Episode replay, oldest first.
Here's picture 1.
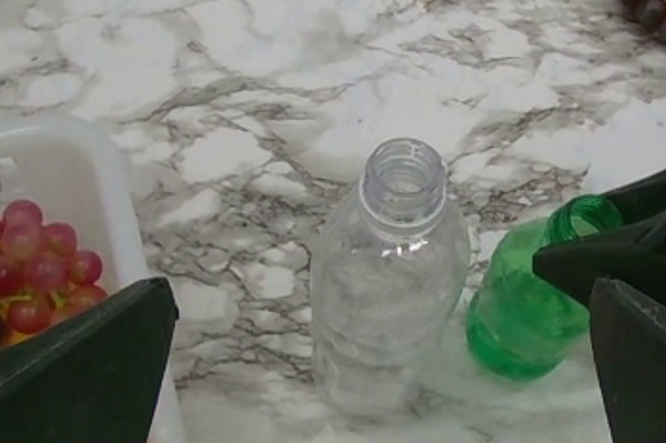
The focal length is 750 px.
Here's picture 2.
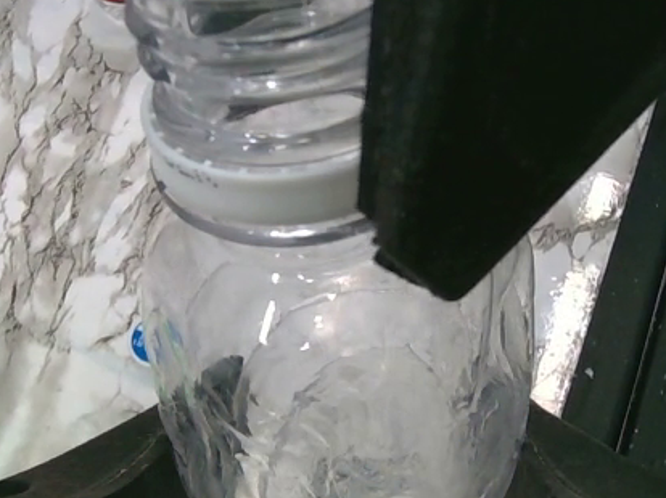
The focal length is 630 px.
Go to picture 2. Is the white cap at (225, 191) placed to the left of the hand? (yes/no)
Yes.
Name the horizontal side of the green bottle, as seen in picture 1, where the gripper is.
Left.
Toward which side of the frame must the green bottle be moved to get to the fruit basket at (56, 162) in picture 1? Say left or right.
Left.
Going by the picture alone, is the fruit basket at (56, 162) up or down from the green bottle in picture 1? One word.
Up.
